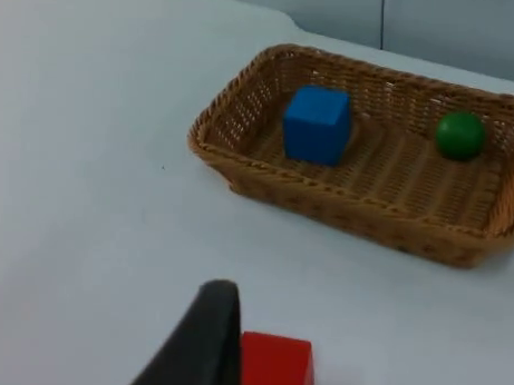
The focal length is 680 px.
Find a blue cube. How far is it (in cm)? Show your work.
Pixel: (317, 118)
Edge pixels: (309, 162), (324, 87)
Size in the image = sqrt((324 - 309)^2 + (162 - 87)^2) = 76 px
Real size ≈ 7.2 cm
Depth = focal length * real size / size in the image = 680 * 7.2 / 76 = 64.4 cm
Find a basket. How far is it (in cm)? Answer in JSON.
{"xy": [451, 213], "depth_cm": 59.3}
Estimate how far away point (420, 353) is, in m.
0.511
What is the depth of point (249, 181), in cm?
60.6
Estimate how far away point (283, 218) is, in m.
0.619
